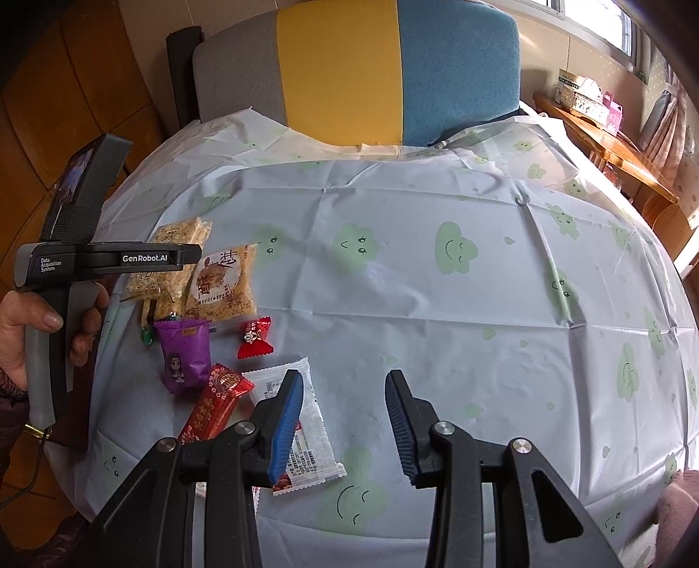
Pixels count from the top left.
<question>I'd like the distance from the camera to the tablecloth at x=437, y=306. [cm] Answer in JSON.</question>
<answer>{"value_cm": 21.4}</answer>
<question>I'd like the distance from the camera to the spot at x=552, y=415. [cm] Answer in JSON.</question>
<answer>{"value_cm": 15.1}</answer>
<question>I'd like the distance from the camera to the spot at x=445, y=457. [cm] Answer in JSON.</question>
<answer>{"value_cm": 6.5}</answer>
